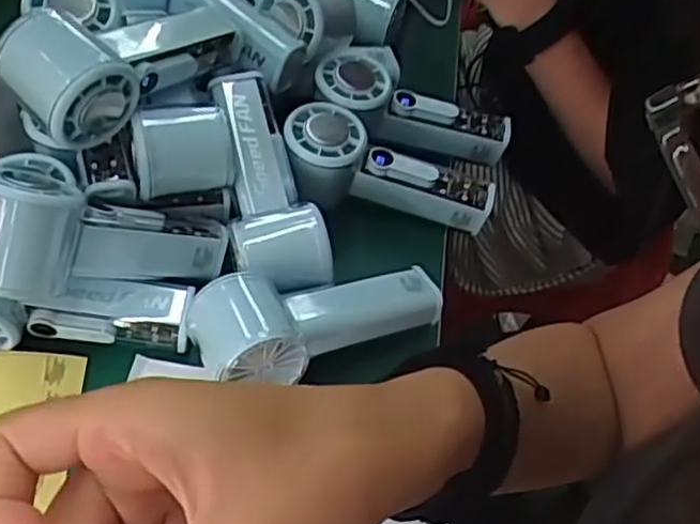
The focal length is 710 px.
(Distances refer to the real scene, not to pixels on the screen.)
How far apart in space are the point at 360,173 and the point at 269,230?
8.7 centimetres

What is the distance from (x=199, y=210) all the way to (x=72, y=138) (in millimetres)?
105

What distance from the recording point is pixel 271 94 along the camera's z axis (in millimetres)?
523

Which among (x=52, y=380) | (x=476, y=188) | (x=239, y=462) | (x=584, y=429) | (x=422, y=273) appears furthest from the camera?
(x=476, y=188)

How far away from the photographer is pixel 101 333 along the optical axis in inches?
16.91

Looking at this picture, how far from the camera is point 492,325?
956 millimetres

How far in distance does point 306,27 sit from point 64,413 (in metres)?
0.394

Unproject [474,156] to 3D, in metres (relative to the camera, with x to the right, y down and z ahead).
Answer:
(0.099, -0.083, 0.567)

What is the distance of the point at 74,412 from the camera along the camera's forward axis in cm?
19.0

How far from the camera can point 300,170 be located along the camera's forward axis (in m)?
0.485

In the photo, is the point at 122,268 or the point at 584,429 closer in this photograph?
the point at 584,429

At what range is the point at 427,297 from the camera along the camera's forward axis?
456 millimetres

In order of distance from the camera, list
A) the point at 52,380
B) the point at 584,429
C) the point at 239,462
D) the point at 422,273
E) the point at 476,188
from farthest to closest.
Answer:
the point at 476,188 → the point at 422,273 → the point at 52,380 → the point at 584,429 → the point at 239,462

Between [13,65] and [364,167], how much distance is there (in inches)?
9.06

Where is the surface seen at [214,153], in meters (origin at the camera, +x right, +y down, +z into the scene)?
(-0.086, -0.069, 0.453)

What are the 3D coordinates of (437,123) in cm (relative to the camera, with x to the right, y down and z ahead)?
(6.7, -10.7, 55.5)

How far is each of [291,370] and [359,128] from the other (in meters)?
0.188

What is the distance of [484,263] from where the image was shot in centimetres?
83.2

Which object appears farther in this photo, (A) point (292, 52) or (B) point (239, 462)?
(A) point (292, 52)

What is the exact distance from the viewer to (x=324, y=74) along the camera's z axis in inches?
20.96

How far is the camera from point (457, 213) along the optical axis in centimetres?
51.5

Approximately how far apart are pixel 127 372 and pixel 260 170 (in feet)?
0.504

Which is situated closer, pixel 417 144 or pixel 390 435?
pixel 390 435
